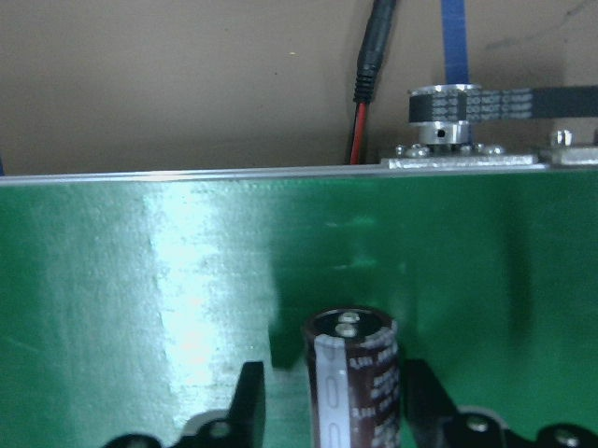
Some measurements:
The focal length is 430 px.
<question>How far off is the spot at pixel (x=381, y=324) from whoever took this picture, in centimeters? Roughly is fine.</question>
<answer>Looks like 14 cm.</answer>
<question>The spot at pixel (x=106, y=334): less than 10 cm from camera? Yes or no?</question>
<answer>no</answer>
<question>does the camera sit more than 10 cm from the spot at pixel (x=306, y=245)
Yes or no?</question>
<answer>yes</answer>
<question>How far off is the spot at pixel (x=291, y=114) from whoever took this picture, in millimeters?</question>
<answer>It's about 210 mm away.</answer>
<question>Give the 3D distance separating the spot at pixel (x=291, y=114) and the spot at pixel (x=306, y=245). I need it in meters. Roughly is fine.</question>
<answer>The distance is about 0.08 m.</answer>
